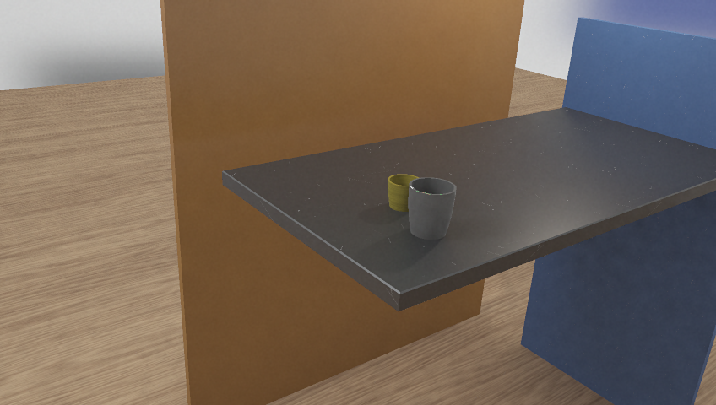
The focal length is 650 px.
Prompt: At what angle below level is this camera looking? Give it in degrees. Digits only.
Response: 23

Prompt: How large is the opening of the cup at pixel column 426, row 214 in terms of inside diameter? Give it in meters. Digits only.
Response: 0.065

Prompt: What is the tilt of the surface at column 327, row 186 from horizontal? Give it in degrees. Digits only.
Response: 0

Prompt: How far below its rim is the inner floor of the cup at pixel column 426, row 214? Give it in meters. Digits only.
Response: 0.072

